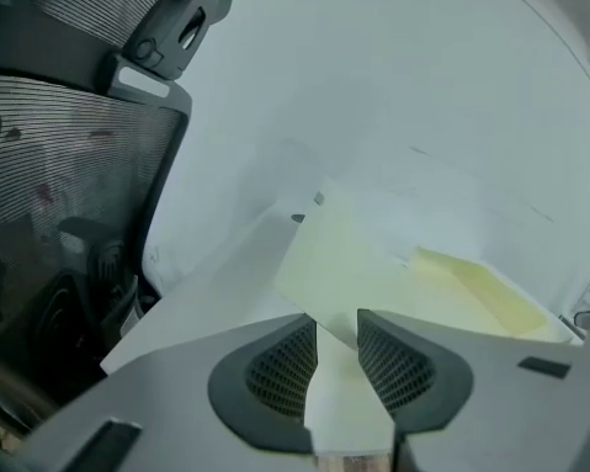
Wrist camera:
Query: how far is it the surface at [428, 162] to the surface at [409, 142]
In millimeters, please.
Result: I'd say 98 mm.
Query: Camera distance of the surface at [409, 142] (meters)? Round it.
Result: Roughly 0.49 m from the viewpoint.
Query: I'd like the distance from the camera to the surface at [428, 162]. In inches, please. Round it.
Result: I'd estimate 20 in.
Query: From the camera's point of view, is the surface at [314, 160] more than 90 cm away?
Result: no
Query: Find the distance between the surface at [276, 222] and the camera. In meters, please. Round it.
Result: It's roughly 0.49 m from the lens.
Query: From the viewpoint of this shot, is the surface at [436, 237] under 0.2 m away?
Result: no
